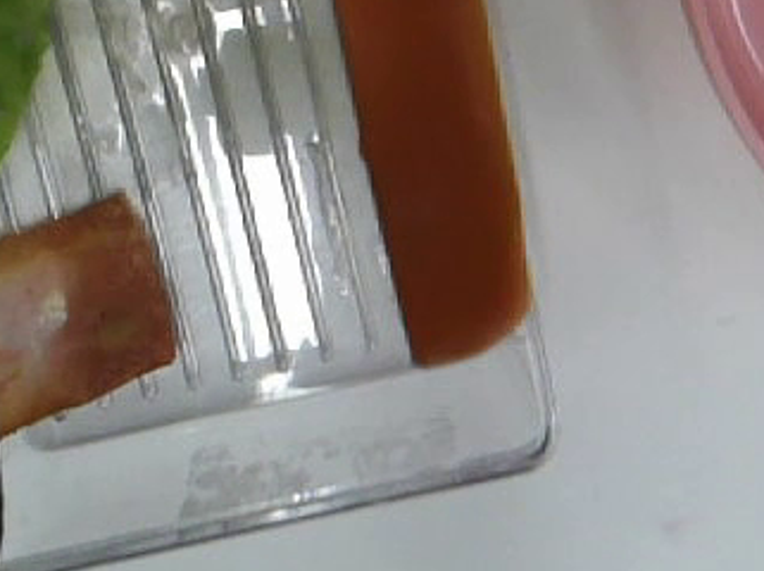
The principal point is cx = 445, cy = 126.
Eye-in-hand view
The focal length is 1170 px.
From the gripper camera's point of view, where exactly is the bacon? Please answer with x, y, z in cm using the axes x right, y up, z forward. [-10.0, -4.5, 27.4]
